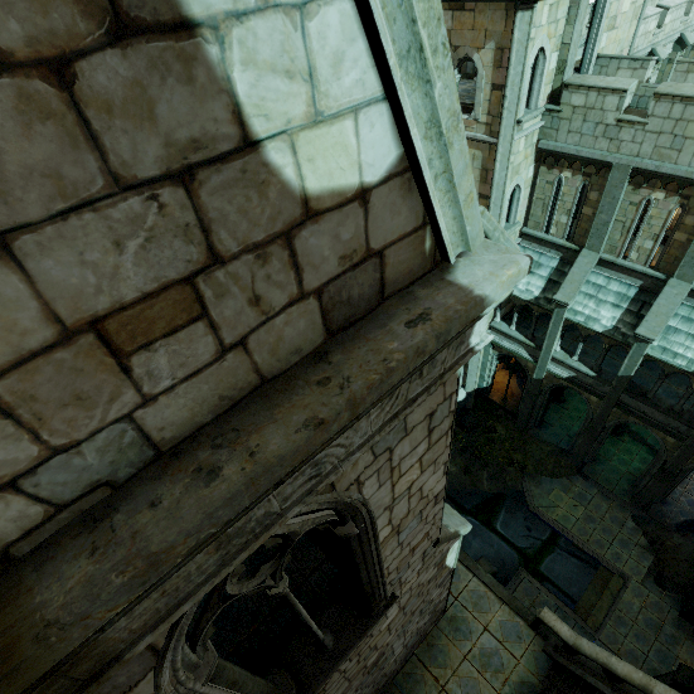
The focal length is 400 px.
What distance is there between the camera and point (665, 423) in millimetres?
16070

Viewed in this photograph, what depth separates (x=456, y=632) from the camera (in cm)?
1152

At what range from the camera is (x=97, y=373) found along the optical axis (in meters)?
1.40

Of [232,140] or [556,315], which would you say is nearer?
[232,140]

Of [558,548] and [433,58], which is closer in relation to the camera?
[433,58]

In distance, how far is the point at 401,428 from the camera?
342 centimetres

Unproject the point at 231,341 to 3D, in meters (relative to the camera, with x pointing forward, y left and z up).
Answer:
(1.72, 0.49, 0.02)

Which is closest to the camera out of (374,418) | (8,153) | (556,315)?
(8,153)

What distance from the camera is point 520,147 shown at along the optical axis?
1482cm

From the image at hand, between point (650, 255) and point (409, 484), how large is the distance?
15.5 m

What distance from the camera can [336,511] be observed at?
3.74 meters

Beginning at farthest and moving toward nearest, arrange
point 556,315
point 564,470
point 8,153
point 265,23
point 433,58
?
point 564,470 > point 556,315 > point 433,58 > point 265,23 > point 8,153

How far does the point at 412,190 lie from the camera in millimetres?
2033

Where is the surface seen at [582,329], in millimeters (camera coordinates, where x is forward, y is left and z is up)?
(16917, -10094, 732)

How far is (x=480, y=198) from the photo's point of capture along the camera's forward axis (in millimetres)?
15880

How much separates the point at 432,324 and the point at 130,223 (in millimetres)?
1463

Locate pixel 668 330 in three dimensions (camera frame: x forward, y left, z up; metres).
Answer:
(14.59, -11.95, 0.59)

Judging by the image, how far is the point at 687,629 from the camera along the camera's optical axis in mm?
15602

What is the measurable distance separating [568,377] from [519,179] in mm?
9186

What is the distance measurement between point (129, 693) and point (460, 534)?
6116mm

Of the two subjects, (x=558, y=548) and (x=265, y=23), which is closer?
(x=265, y=23)

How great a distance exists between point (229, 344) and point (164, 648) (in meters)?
2.15

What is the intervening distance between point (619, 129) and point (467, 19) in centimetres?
605
